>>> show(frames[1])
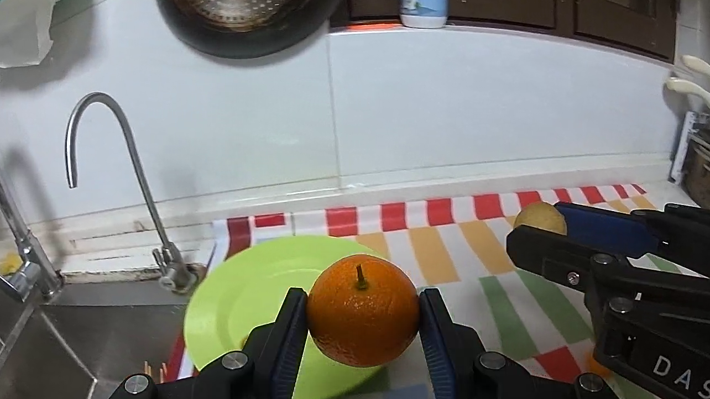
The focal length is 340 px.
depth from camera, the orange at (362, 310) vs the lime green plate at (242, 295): closer
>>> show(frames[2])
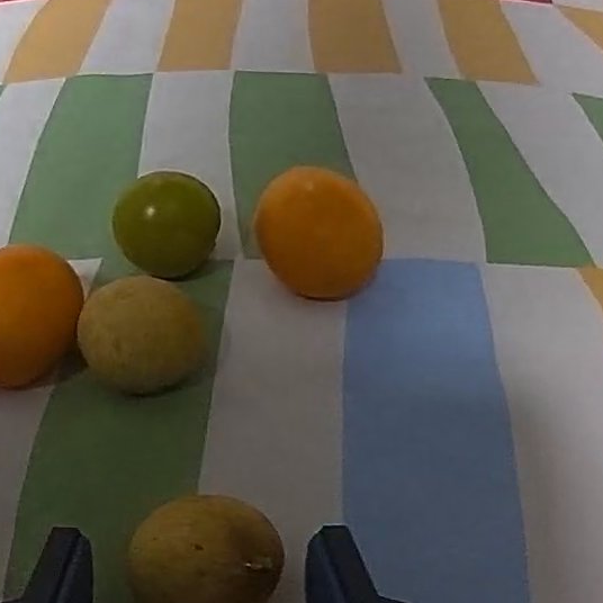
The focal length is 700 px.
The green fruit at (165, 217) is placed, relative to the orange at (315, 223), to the left in this shot.
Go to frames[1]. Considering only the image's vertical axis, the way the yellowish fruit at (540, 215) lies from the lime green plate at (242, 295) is up.
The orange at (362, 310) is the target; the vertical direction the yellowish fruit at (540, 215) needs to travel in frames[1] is down.
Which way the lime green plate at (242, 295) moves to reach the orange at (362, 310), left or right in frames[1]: right.
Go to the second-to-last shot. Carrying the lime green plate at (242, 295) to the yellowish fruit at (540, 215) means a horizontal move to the right in the frame.
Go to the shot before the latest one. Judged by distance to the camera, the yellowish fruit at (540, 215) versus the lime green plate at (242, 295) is closer.
